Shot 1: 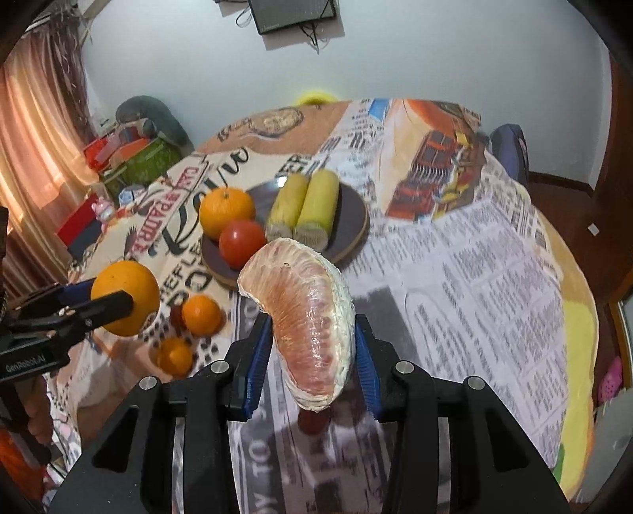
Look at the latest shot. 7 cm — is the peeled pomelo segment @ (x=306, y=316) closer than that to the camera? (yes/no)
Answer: No
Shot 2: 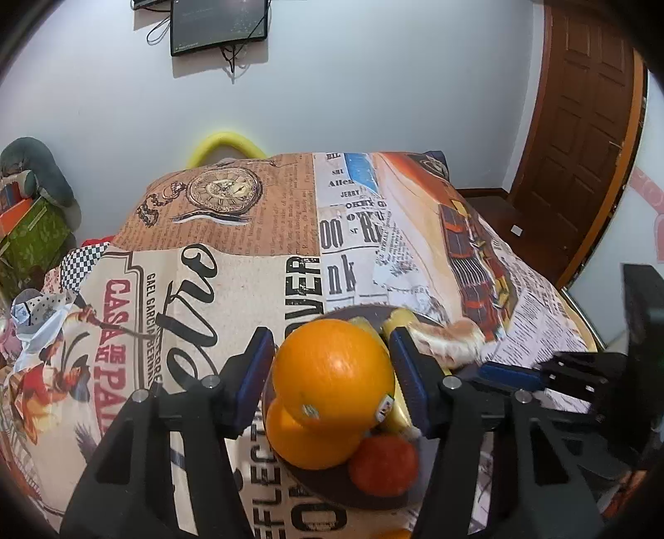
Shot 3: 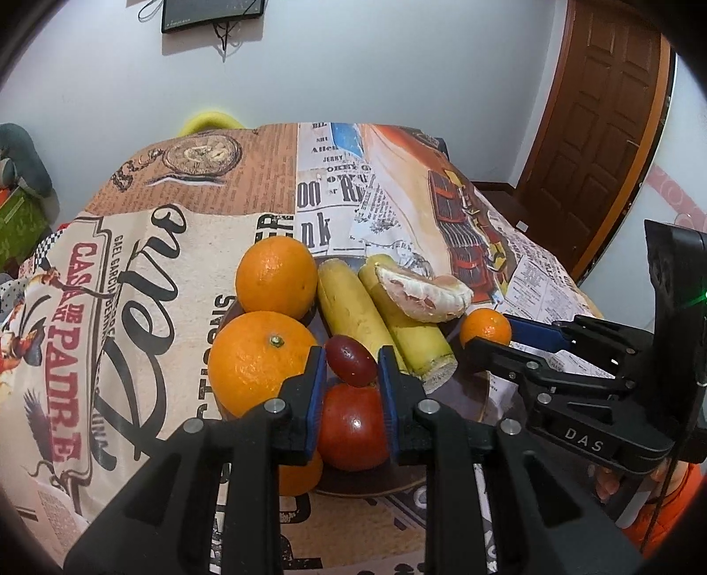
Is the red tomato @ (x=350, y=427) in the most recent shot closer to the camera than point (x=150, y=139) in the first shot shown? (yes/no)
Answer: Yes
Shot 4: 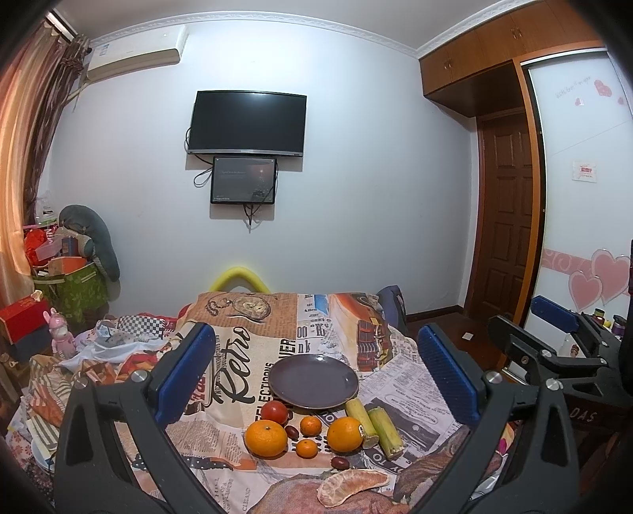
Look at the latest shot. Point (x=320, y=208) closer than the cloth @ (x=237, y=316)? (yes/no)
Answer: No
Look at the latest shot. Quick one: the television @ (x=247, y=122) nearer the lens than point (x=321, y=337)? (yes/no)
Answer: No
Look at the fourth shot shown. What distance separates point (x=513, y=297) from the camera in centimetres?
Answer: 157.3
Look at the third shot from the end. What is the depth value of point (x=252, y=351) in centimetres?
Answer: 9.6
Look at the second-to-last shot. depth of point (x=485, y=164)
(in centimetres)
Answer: 165.4
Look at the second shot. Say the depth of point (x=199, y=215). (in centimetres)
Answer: 32.7
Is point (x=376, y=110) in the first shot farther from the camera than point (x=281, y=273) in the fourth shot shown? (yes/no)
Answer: No
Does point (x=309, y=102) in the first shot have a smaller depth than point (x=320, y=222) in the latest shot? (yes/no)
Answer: Yes
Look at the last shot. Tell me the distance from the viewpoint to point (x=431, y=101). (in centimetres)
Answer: 170.4
